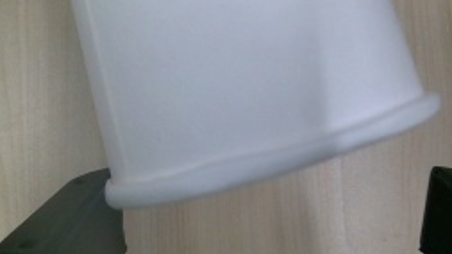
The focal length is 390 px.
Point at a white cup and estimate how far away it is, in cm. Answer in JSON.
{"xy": [252, 70], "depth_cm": 6.0}
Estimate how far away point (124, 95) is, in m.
0.070
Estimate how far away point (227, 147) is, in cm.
6.0
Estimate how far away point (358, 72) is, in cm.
6.8
